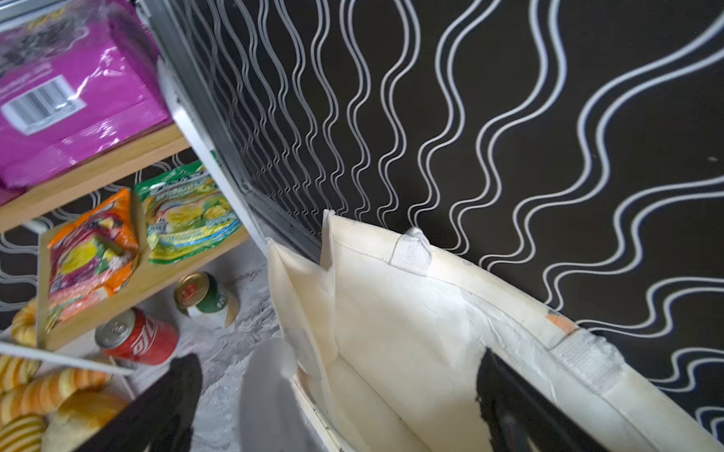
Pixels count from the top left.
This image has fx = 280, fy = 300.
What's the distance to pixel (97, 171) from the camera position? 9.3 inches
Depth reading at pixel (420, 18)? 6.6 inches
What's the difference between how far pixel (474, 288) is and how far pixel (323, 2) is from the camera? 2.2 inches
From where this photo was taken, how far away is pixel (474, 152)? 8.1 inches
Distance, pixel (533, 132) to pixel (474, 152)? 1.6 inches
